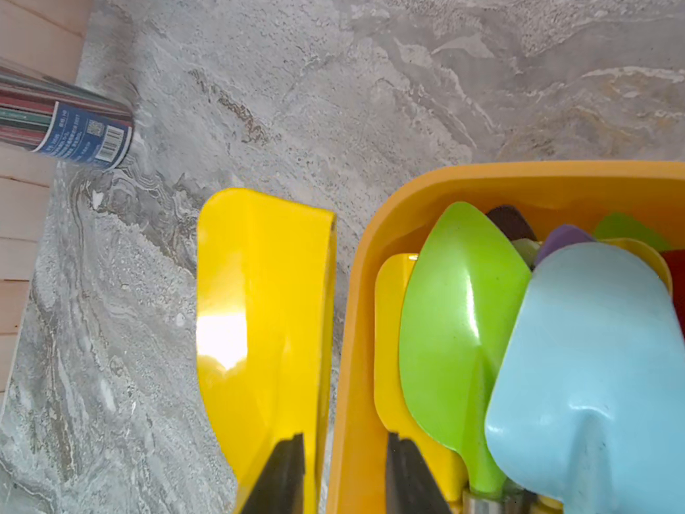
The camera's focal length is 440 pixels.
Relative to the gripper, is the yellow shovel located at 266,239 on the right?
nope
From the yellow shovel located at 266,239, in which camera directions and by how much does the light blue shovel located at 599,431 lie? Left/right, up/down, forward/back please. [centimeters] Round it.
12 cm right, 7 cm down and 3 cm forward
